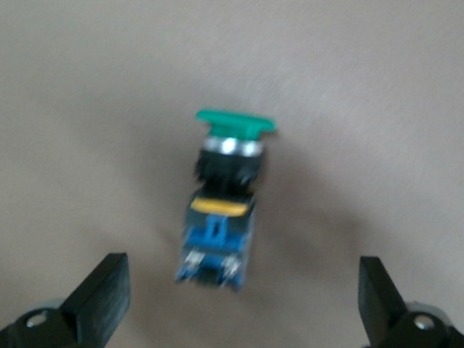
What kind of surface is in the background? a plain, pale greyish-beige surface
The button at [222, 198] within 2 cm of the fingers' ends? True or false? false
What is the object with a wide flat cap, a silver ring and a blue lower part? a push button switch
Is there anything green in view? Yes, there is something with a green top.
